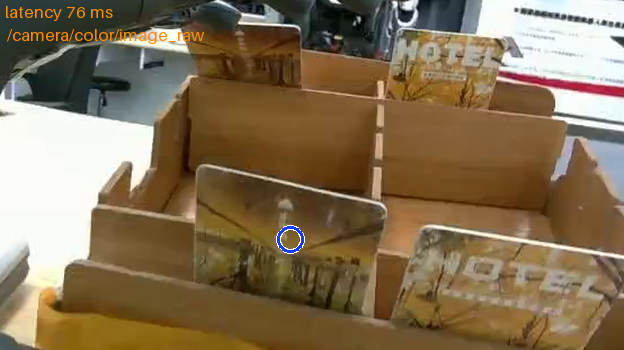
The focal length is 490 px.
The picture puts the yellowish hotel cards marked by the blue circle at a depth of 13.4 cm.
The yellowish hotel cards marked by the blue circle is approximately 5.1 cm in width.
